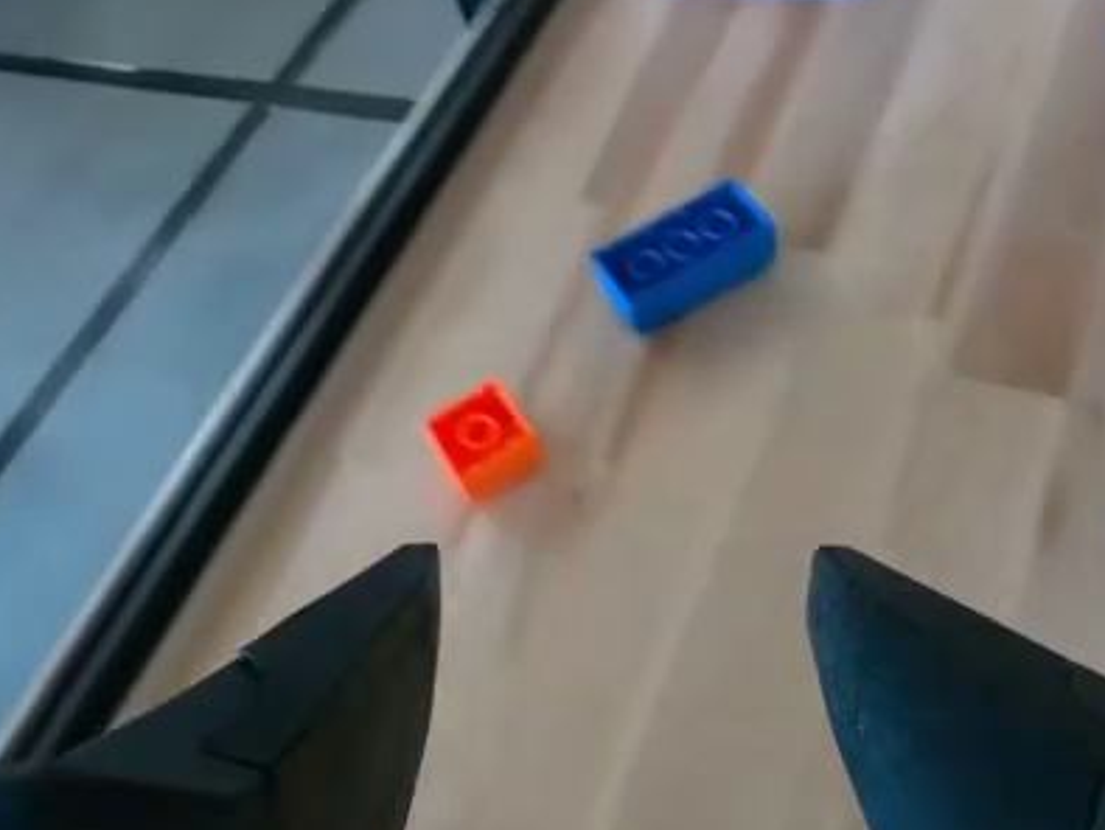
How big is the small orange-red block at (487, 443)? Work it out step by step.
Real size: about 3.7 cm
Endpoints: (461, 398), (512, 485)
Size in pixels = sqrt((512 - 461)^2 + (485 - 398)^2) = 101 px
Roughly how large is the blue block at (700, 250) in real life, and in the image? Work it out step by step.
Real size: about 6.7 cm
Endpoints: (609, 299), (767, 215)
Size in pixels = sqrt((767 - 609)^2 + (299 - 215)^2) = 179 px
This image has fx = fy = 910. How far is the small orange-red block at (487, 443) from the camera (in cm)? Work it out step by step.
Distance from the camera = focal length * real size / size in pixels = 910 * 3.7 / 101 = 33.3 cm
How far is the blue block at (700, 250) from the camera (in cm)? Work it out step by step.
Distance from the camera = focal length * real size / size in pixels = 910 * 6.7 / 179 = 34.1 cm
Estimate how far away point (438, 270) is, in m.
0.401
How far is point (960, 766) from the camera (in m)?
0.074
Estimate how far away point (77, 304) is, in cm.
184.5
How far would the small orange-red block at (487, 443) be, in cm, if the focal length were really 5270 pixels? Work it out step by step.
Distance from the camera = focal length * real size / size in pixels = 5270 * 3.7 / 101 = 193.1 cm
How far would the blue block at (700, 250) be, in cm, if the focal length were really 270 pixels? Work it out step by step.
Distance from the camera = focal length * real size / size in pixels = 270 * 6.7 / 179 = 10.1 cm
